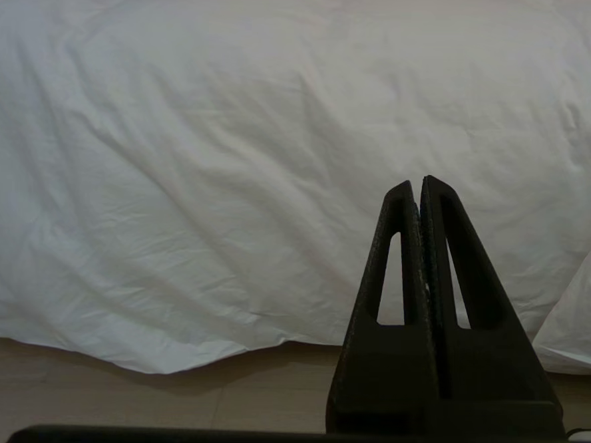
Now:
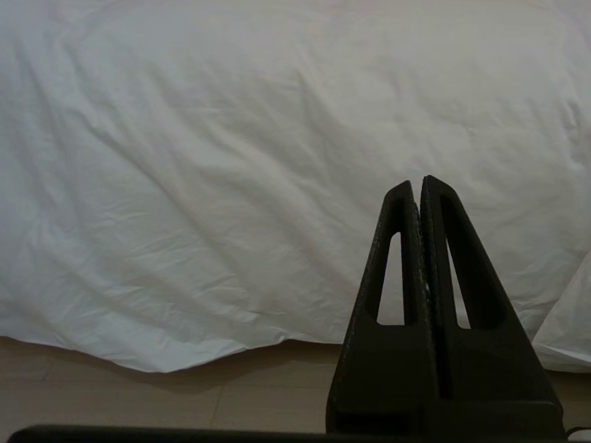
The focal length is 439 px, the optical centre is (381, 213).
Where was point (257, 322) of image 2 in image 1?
[258, 323]
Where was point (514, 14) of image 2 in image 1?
[513, 17]
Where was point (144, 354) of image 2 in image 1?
[144, 355]
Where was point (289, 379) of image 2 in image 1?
[289, 381]
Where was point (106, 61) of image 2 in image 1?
[109, 63]
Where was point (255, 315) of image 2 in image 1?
[256, 316]
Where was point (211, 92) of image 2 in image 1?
[213, 94]
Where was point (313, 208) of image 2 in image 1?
[313, 210]
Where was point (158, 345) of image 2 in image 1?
[159, 346]
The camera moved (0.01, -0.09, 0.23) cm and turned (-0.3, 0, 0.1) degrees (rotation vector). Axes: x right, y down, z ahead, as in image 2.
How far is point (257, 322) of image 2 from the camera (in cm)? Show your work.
Same point in image 1: (258, 323)
Lens distortion: small
Without the rotation = (258, 323) rotated by (0.3, 0, -0.1) degrees = (258, 321)
Disparity in x = 258 − 257 = 1 px, too small to triangulate
Depth ≈ 62.1 cm
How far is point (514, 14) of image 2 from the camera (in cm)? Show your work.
Same point in image 1: (513, 17)
Lens distortion: small
Without the rotation = (513, 17) rotated by (0.3, 0, -0.1) degrees = (513, 14)
Disparity in x = 513 − 514 = -1 px, too small to triangulate
Depth ≈ 55.1 cm
